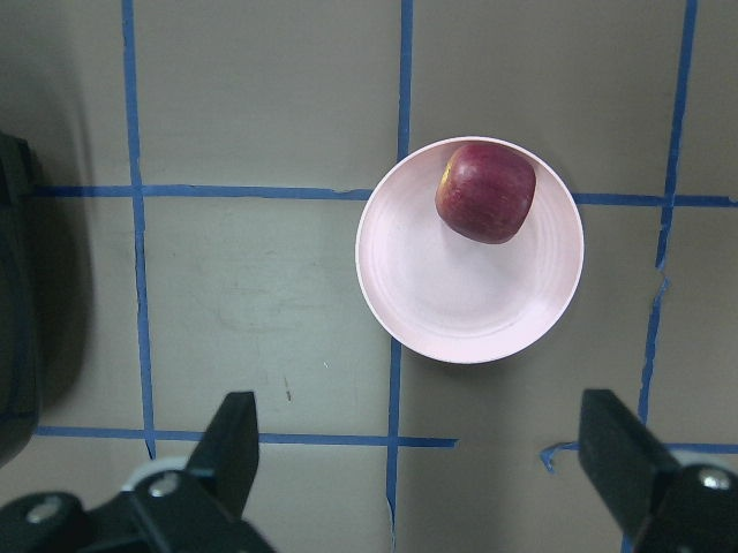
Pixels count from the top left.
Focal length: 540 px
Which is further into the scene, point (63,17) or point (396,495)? Looks like point (396,495).
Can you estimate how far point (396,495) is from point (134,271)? Close to 33.4 cm.
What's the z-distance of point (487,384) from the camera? 51.7 cm.
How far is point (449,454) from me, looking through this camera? Estimated at 53.0 cm.
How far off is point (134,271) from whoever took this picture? I'd estimate 50.1 cm.
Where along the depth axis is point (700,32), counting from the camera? 45.9 cm or so.
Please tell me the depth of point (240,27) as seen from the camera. 46.4 cm.
